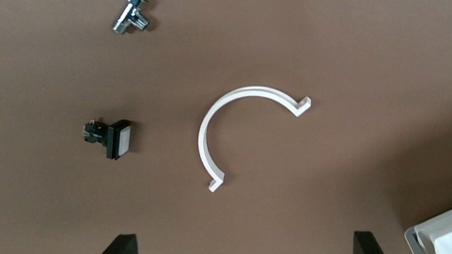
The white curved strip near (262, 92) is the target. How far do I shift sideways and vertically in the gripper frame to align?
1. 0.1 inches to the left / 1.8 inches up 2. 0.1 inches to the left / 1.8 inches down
1. 0.1 inches to the left / 1.8 inches up
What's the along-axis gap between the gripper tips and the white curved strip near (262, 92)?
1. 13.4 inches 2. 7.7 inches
1. 13.4 inches
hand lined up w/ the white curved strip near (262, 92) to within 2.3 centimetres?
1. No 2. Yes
1. No
